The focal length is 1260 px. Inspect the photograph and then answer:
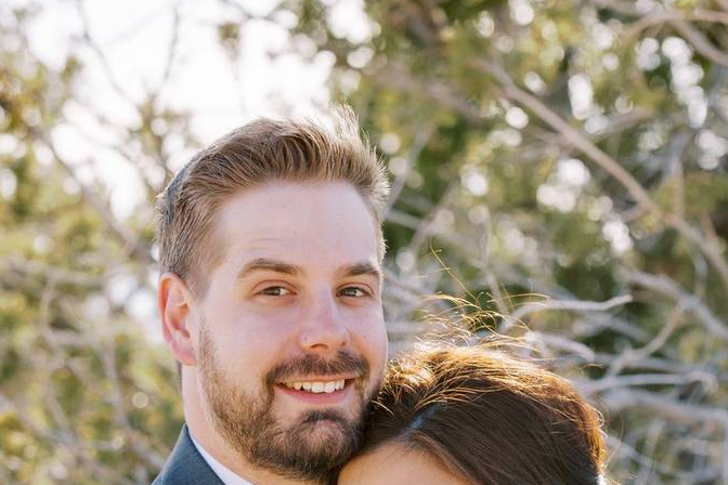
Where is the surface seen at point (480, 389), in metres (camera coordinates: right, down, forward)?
(0.26, 0.33, 2.80)

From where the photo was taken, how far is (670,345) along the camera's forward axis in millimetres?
6779

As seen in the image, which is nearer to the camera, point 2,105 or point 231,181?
point 231,181

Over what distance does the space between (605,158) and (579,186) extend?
2.31 meters

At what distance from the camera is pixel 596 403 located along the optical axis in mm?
4906

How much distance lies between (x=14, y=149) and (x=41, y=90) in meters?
1.67

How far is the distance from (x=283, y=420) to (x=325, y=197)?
1.50ft

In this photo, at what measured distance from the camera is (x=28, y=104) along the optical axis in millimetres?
5704

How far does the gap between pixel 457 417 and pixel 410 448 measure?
140mm

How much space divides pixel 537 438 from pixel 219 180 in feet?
2.98

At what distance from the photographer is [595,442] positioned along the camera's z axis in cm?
292

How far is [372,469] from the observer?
2.59 meters

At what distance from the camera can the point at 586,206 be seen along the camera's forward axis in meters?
6.91

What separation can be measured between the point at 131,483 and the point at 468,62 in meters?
2.47

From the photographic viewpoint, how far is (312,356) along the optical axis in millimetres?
2408

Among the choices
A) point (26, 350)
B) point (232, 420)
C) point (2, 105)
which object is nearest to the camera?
point (232, 420)

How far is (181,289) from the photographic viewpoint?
103 inches

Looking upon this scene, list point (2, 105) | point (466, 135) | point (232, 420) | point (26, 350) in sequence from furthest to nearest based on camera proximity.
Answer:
point (26, 350), point (466, 135), point (2, 105), point (232, 420)

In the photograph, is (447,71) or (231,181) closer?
(231,181)

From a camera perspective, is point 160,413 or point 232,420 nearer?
point 232,420

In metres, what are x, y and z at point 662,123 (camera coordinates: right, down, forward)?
(1.65, -0.65, 6.94)

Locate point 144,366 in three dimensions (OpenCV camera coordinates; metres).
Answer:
(-1.22, 0.69, 6.97)

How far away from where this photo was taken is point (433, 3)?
6.56m
